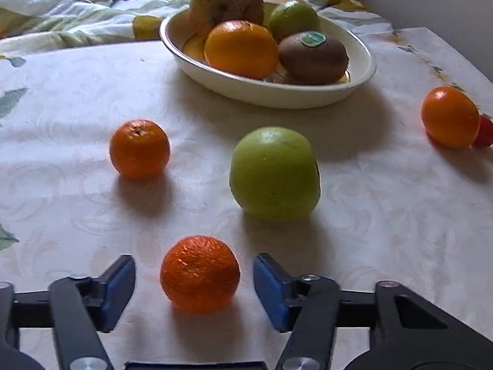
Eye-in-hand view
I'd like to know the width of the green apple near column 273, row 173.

Approx. 4.6 cm

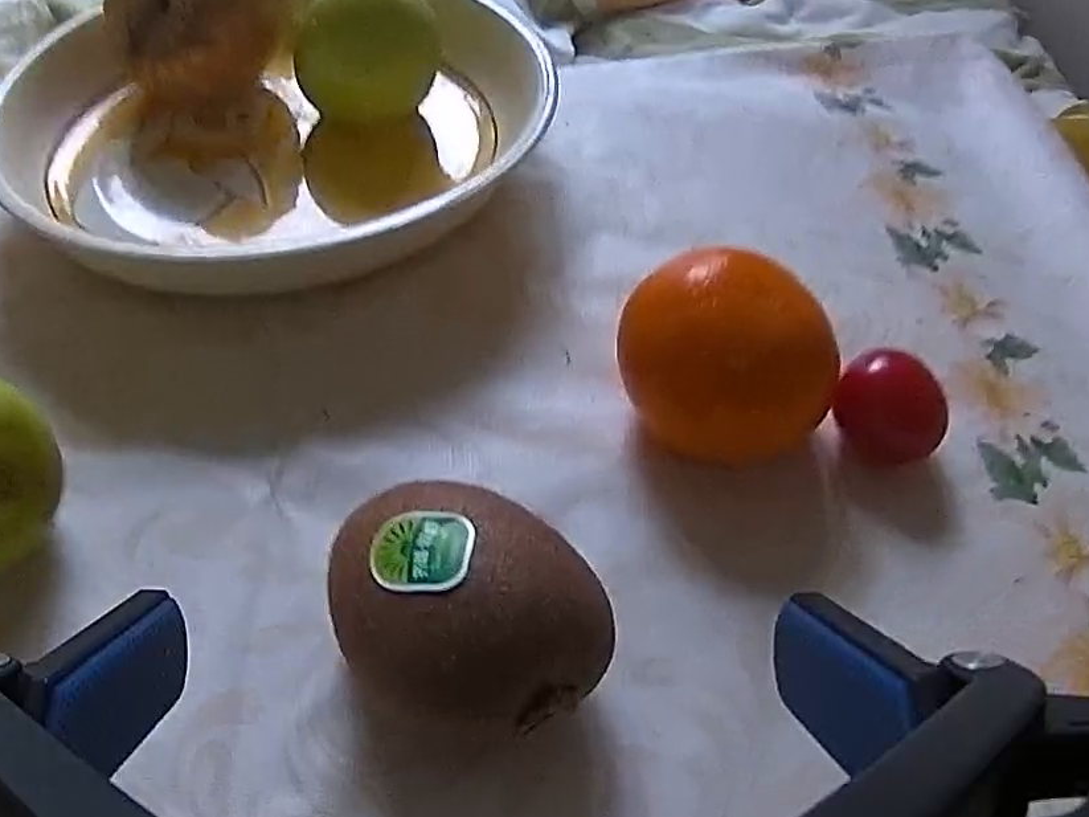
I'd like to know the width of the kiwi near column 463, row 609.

Approx. 5.7 cm

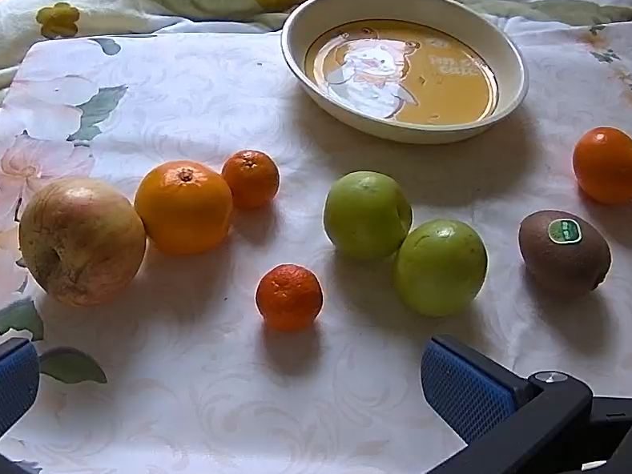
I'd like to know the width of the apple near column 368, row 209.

Approx. 5.1 cm

